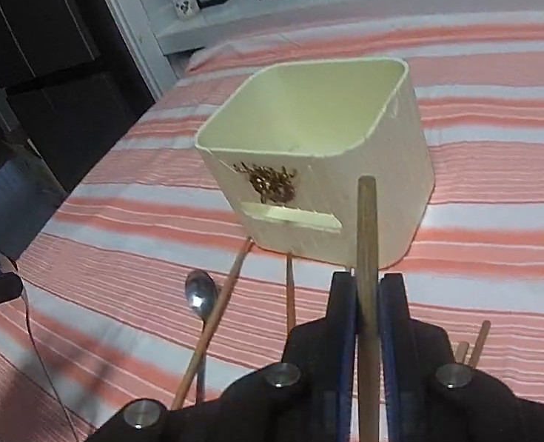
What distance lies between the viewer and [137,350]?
1.325ft

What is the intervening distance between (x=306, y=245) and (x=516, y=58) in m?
0.36

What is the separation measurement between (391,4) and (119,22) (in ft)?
1.96

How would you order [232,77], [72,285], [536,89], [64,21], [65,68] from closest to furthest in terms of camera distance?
[536,89] → [72,285] → [232,77] → [64,21] → [65,68]

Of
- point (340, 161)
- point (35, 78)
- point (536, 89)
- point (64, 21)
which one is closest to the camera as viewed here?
point (340, 161)

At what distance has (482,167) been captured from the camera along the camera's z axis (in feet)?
1.26

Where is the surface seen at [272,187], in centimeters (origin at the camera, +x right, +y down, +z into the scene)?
(0.0, -2.5, 33.8)

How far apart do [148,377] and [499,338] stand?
287 mm

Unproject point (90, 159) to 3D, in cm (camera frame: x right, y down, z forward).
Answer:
(-63.0, -19.0, 146.9)

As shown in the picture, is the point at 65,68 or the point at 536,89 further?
the point at 65,68

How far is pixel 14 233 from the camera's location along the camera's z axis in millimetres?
2399

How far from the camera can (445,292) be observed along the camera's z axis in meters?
0.32

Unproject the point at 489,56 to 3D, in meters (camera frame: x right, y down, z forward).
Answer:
(0.273, -0.208, 0.503)

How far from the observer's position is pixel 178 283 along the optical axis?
446mm

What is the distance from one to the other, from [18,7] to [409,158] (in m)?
1.26

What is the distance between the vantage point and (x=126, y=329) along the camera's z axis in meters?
0.43

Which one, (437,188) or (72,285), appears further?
(72,285)

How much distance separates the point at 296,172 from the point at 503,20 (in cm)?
46.2

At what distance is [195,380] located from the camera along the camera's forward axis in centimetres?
35.6

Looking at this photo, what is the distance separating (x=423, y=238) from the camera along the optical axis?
363 millimetres

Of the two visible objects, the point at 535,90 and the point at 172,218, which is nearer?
the point at 535,90

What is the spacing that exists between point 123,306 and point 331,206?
0.849 feet

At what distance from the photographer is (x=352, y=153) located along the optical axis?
283mm
